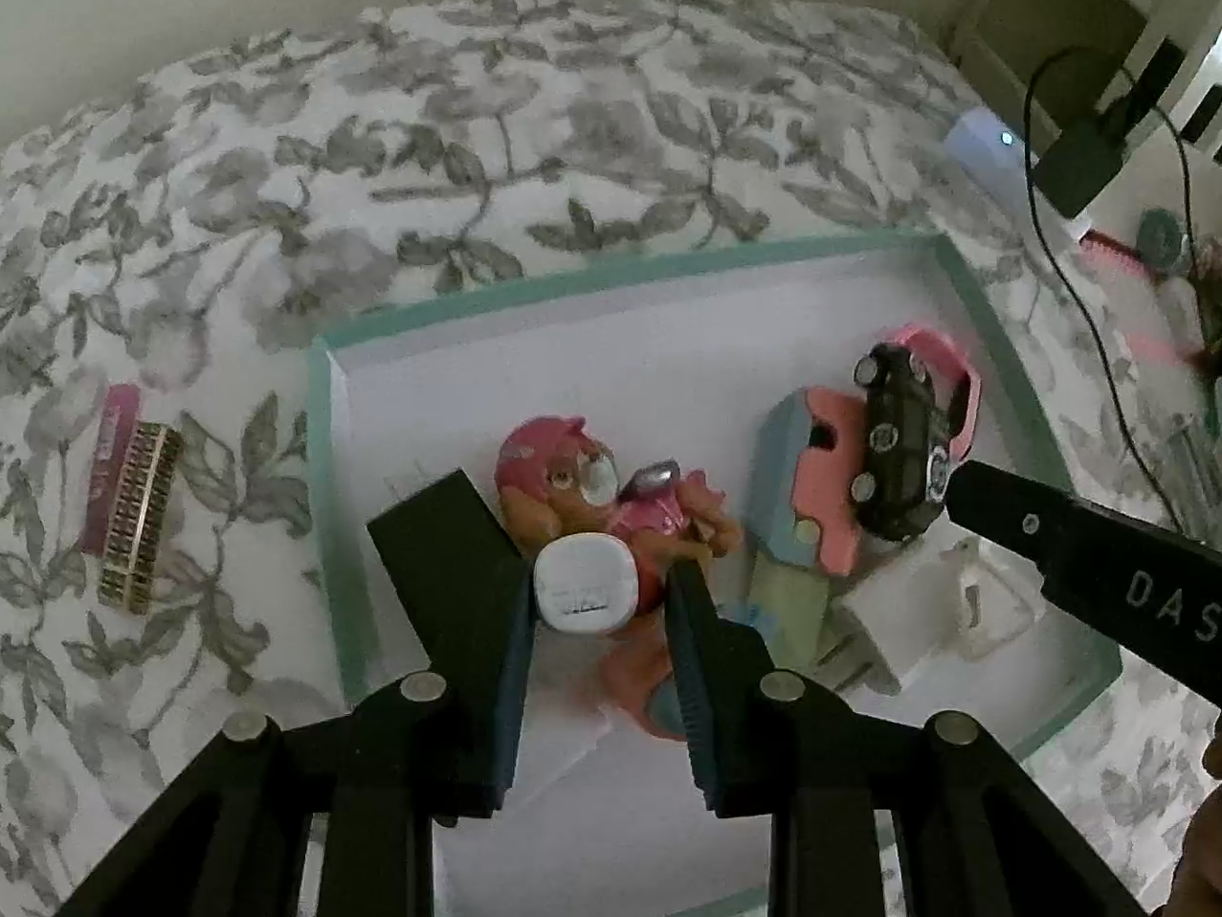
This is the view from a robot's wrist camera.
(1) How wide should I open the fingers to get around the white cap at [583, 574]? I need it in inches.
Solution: 0.8in.
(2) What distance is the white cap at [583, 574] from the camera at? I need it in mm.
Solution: 111mm.
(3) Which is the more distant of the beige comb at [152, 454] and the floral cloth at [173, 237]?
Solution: The floral cloth.
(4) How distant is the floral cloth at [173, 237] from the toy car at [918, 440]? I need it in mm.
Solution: 362mm.
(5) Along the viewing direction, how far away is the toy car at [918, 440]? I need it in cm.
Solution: 18.0cm.
